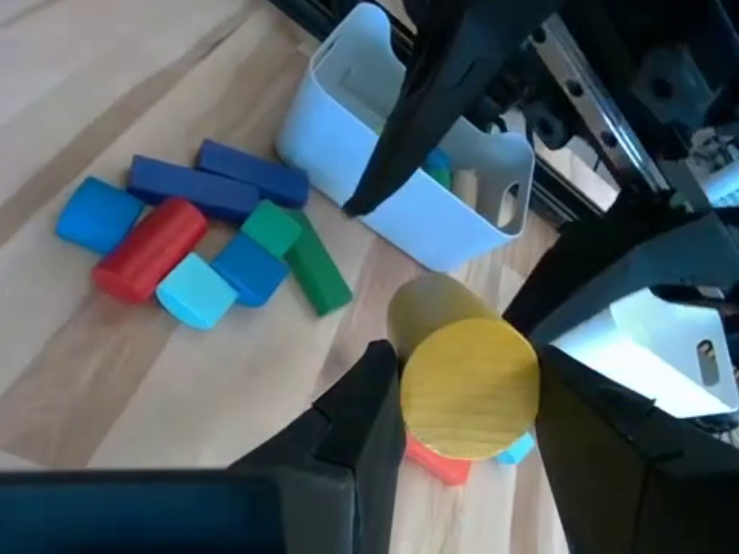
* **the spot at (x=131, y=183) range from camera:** 0.304 metres
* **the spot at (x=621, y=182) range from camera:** 0.169 metres
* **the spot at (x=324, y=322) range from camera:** 0.350 metres
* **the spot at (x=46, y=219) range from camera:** 0.285 metres
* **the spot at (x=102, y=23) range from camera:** 0.366 metres
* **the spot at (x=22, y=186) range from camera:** 0.286 metres
